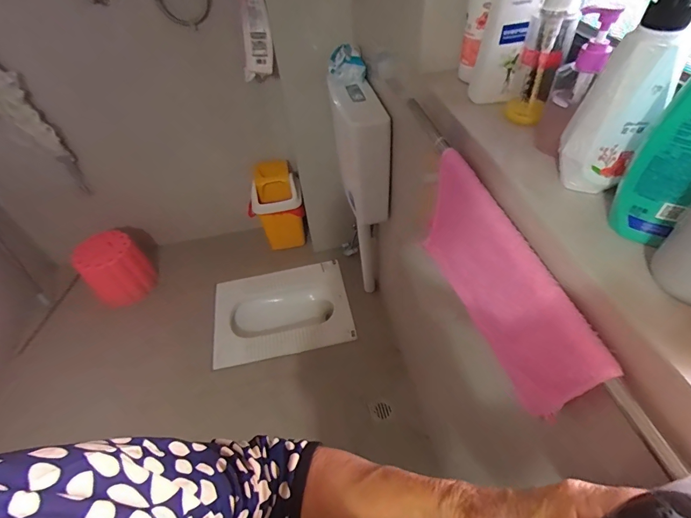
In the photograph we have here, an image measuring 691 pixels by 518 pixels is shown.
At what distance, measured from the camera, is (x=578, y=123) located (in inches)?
15.38

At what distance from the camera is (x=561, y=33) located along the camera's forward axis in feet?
1.525

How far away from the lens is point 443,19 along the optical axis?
0.616 meters

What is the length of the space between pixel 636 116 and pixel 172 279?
170.6cm

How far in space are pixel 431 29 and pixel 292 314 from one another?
4.140ft

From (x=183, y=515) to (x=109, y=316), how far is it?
1559mm

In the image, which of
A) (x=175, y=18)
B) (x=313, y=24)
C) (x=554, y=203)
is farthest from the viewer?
(x=313, y=24)

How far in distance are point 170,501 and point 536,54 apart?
62.0 centimetres

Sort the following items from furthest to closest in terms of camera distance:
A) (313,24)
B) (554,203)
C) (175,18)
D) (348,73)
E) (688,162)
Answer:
(313,24), (175,18), (348,73), (554,203), (688,162)

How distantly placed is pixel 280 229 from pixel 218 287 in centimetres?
38.7

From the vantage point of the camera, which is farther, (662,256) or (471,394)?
(471,394)

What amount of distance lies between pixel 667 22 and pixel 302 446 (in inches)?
19.03

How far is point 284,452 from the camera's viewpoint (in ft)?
1.053

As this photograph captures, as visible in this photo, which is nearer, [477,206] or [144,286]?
[477,206]

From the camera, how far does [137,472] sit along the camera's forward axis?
0.714 feet

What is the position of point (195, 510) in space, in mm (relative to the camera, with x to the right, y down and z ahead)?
(-92, 154, 226)

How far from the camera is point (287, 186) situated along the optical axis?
1587 millimetres

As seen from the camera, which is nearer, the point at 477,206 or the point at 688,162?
the point at 688,162

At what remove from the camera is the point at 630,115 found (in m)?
0.357

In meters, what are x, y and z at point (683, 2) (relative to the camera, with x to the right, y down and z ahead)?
(0.275, -0.209, 0.303)

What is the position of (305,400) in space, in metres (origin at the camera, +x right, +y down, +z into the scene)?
(-0.154, 0.540, 1.410)

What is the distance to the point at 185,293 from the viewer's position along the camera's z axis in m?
1.651

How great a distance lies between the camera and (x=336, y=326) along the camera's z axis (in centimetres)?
154.0
